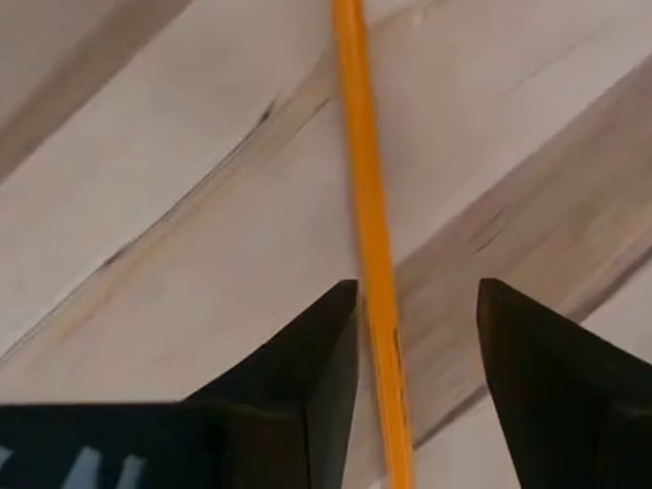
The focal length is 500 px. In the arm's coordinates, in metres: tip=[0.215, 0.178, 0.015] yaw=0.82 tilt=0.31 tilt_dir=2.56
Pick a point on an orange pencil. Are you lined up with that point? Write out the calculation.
Orange pencil: at (359, 92)
Going straight down, the gripper lands at: (421, 279)
Error right in the picture ≈ -0.016 m
Error up in the picture ≈ 0.049 m
Picture right, in the arm's axes = (cos(yaw), sin(yaw)) = (cos(0.82), sin(0.82)) = (0.682, 0.731)
Picture up, in the arm's axes = (-sin(yaw), cos(yaw)) = (-0.731, 0.682)
Move = error right × picture right + error up × picture up = -0.016 × (0.682, 0.731) + 0.049 × (-0.731, 0.682) = (-0.047, 0.022) m
New position = tip + move = (0.215, 0.178) + (-0.047, 0.022) = (0.168, 0.200) m
Distance to move = √((-0.047)² + 0.022²) = 0.052 m
Lined up (within 0.02 m)? 0.052 ≥ 0.02, so no
